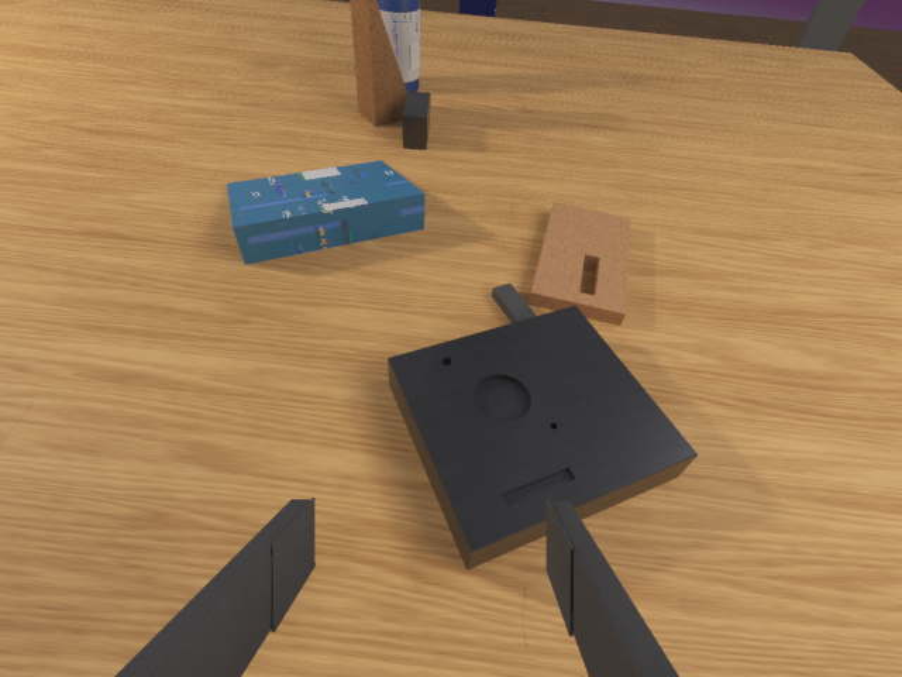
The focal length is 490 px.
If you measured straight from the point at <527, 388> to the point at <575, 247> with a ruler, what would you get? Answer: 17.7cm
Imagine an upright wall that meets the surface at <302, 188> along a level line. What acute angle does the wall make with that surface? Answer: 74°
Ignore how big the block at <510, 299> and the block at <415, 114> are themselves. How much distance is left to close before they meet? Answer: 23.9cm
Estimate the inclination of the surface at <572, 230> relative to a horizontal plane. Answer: 0°
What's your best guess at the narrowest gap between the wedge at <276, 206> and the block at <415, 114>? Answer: 3.5cm
